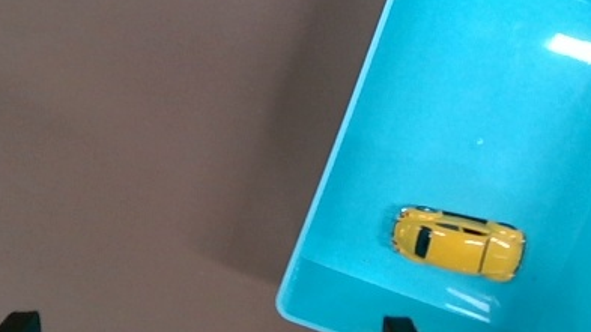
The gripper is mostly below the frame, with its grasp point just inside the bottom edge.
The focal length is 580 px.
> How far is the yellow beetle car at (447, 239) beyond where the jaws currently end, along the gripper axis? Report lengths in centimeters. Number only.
29.6
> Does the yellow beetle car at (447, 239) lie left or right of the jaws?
right
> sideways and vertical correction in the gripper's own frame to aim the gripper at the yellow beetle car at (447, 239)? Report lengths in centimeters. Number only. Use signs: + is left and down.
[-16.9, 7.3]
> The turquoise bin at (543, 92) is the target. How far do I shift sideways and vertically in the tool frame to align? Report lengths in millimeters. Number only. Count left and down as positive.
[-252, -44]
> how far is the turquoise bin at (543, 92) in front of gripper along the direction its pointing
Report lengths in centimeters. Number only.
31.9
